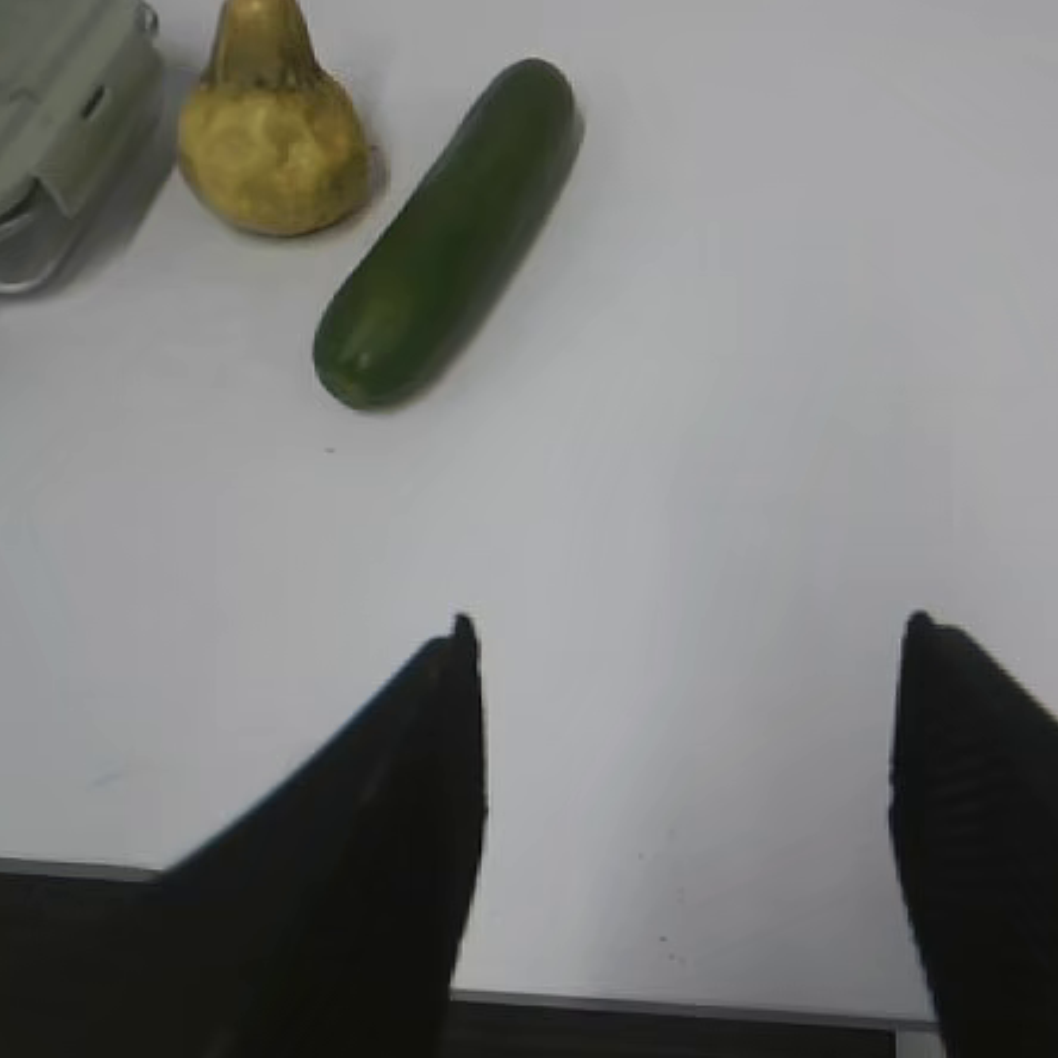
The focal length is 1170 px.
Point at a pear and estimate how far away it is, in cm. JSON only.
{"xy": [272, 117], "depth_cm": 41.5}
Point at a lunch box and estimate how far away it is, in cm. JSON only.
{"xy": [25, 117], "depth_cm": 40.9}
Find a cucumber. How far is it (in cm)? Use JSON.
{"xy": [446, 232], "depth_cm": 41.0}
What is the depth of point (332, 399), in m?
0.414
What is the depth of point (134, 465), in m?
0.397
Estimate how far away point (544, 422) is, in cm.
40.8
